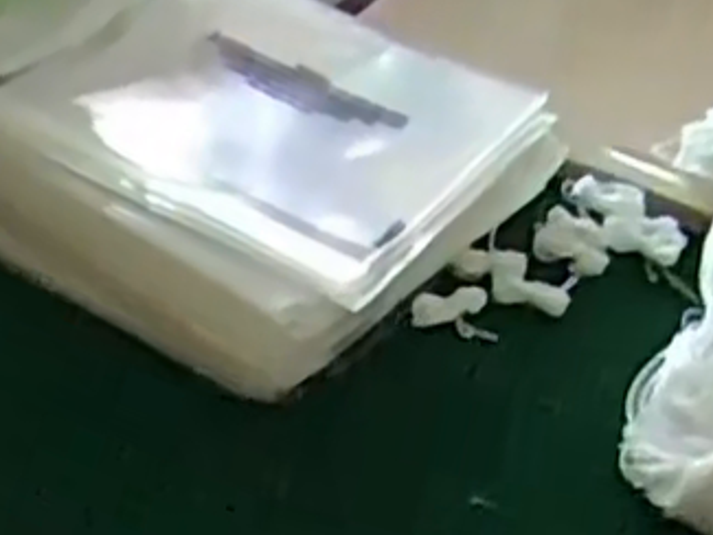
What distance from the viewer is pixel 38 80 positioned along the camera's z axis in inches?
23.78

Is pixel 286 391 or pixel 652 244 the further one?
pixel 652 244

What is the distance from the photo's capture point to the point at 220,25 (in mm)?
670

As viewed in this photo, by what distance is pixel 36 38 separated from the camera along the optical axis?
0.611 metres

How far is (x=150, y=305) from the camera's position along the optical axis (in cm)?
52.7

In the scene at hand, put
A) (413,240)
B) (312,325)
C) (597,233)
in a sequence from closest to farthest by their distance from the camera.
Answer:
(312,325) < (413,240) < (597,233)

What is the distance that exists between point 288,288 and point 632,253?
0.198 meters

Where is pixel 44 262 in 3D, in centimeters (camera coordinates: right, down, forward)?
(-13.7, -0.2, 55.7)

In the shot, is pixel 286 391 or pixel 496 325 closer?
pixel 286 391

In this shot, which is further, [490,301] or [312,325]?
[490,301]

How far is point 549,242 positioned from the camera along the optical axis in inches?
24.35

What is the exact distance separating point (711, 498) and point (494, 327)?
131mm

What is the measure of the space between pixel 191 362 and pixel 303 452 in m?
0.061

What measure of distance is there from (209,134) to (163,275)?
0.080 meters

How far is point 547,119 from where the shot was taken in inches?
25.19

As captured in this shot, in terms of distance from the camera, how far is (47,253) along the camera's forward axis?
1.824ft

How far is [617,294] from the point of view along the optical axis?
1.974ft

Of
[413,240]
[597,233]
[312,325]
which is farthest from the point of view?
[597,233]

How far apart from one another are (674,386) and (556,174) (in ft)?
0.563

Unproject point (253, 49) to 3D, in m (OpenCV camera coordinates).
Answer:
(-0.054, -0.114, 0.665)

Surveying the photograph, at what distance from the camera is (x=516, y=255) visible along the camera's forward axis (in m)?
0.599

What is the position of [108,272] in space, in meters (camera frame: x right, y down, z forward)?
(-0.105, 0.003, 0.537)

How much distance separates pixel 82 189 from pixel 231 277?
0.085 meters
